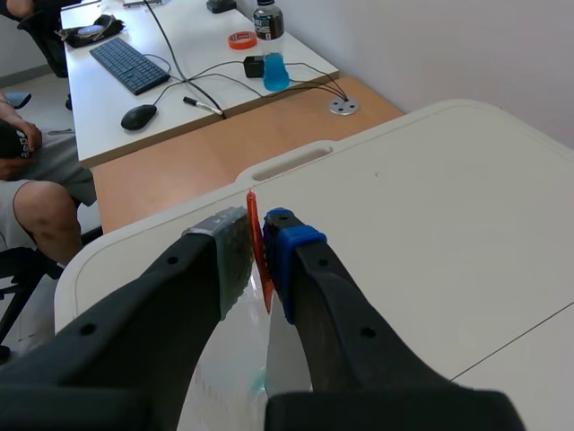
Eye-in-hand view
Euclidean the surface at (158, 206)–the surface at (257, 372) = 51 cm
bottle position in the image = (270, 40)
keyboard pixel = (135, 63)
